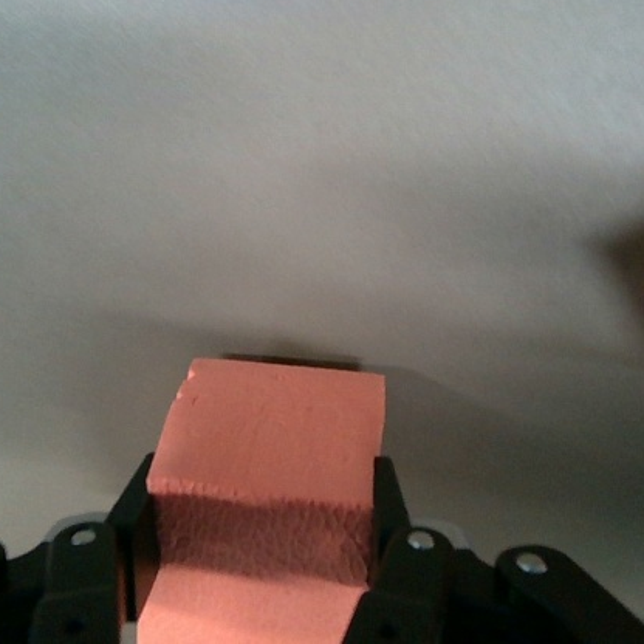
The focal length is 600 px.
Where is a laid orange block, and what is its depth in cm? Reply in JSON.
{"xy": [260, 474], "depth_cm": 13.6}
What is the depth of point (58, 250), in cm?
19.3
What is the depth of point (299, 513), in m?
0.132
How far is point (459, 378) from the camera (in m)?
0.200
